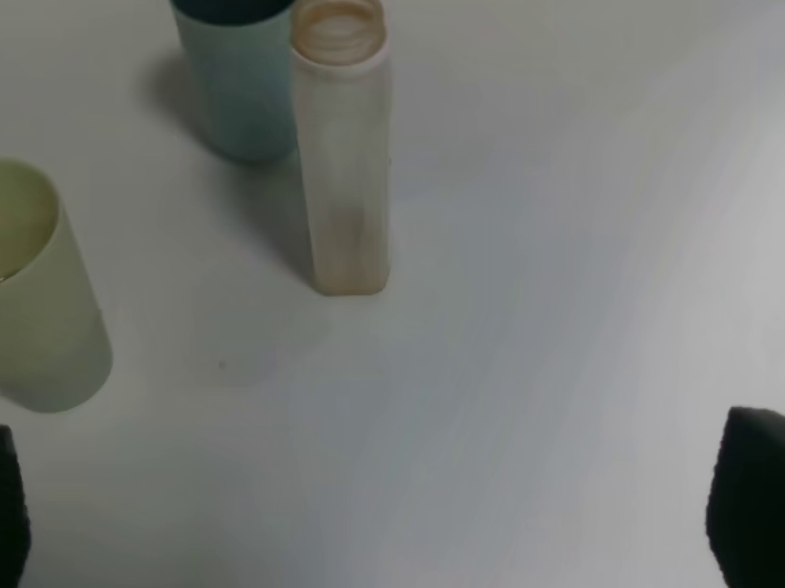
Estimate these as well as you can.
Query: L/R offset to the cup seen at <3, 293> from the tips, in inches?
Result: left: 4.7 in
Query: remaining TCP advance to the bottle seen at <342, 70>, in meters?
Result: approximately 0.215 m
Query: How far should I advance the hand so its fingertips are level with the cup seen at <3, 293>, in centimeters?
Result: approximately 17.2 cm
